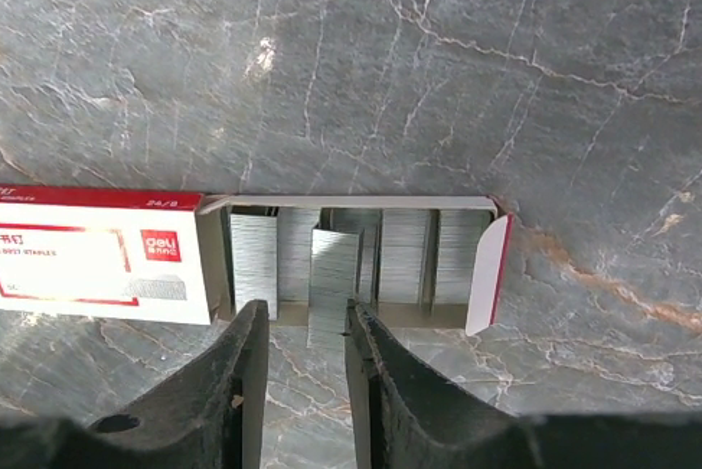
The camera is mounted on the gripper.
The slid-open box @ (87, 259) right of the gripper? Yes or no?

no

